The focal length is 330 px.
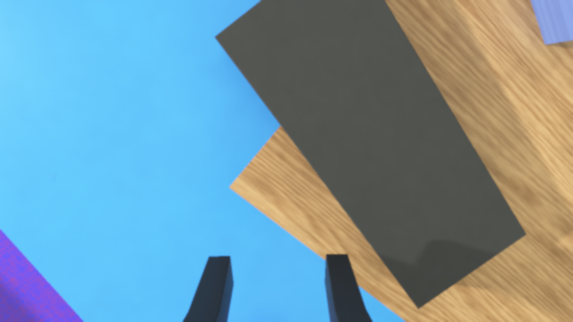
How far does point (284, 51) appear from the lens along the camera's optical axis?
0.166 meters

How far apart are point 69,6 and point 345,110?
0.551 ft

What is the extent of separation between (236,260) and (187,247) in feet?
0.114

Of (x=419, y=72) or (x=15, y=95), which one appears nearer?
(x=419, y=72)

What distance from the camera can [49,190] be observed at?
0.211 metres

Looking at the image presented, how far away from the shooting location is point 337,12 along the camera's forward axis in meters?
0.164

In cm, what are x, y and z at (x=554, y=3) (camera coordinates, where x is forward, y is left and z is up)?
(19.6, -15.8, 9.3)

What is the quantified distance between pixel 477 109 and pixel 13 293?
1.526 metres

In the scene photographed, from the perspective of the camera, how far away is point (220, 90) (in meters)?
0.207

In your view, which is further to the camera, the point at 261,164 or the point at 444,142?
the point at 261,164

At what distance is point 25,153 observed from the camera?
20.5 centimetres

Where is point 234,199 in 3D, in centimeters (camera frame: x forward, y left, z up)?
(22.2, 3.5, -2.5)

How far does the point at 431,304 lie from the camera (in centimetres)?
25.1

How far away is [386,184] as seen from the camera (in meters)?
0.185

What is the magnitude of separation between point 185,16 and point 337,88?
101 millimetres

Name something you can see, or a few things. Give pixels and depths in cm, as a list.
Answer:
- box (376,135): 17.9 cm

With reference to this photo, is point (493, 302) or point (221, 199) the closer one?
point (221, 199)

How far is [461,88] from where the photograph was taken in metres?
0.218
